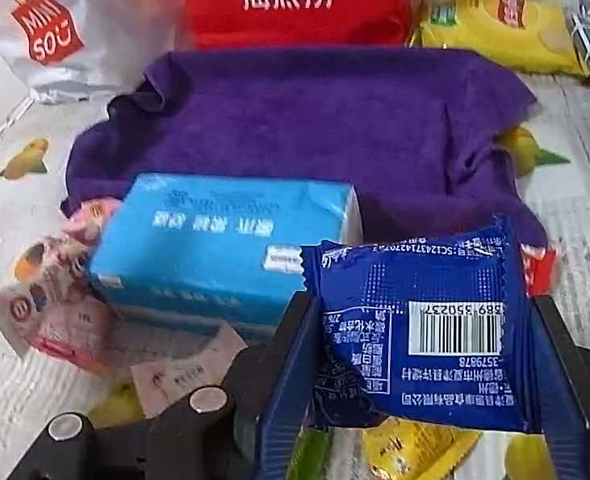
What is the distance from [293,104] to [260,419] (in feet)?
1.335

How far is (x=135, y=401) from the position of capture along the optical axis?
28.4cm

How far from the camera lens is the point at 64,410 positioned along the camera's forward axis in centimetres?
28.5

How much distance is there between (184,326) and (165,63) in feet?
1.006

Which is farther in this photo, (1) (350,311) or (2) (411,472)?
(2) (411,472)

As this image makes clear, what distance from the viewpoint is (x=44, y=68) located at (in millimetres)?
520

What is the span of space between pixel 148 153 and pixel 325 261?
368 mm

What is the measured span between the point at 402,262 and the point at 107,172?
1.204ft

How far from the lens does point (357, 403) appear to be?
0.105 m

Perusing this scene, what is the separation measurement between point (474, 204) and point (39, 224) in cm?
36.7

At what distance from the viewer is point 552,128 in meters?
0.370

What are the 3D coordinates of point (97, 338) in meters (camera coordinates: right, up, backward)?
(-0.128, -0.064, -0.297)

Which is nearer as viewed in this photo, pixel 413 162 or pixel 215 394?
pixel 215 394

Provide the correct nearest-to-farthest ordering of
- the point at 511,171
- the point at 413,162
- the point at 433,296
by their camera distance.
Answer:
the point at 433,296 < the point at 511,171 < the point at 413,162

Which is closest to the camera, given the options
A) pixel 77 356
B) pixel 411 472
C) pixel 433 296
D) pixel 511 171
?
pixel 433 296

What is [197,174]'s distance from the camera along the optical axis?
41.1cm

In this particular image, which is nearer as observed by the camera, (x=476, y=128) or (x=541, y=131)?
(x=476, y=128)

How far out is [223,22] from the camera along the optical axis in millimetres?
476

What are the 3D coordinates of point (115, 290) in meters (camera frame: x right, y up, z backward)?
(-0.111, -0.032, -0.291)

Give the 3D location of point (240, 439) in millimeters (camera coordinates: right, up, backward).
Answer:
(-10, -31, -74)

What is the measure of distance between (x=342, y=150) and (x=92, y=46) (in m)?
0.308

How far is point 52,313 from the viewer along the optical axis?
0.269 metres

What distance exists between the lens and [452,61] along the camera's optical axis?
1.354 ft
